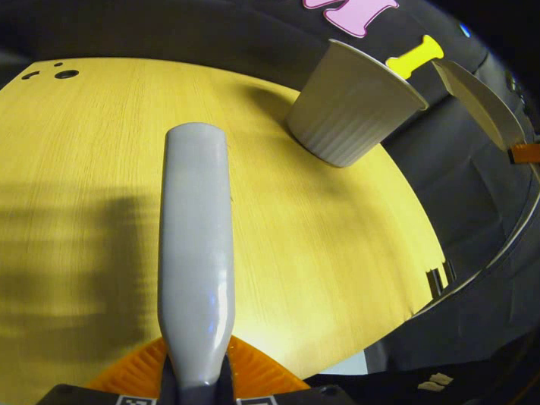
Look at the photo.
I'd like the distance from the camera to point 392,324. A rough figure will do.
About 321 millimeters from the camera.

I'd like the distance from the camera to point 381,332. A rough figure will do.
About 298 millimeters from the camera.

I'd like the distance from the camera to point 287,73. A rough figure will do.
About 608 millimeters from the camera.

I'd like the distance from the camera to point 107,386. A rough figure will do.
About 54 millimeters from the camera.

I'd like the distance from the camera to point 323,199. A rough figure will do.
About 387 millimeters from the camera.

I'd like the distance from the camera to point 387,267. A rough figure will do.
About 388 millimeters from the camera.

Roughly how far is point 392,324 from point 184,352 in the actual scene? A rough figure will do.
Estimated: 376 millimeters.

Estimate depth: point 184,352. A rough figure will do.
Looks like 80 millimeters.

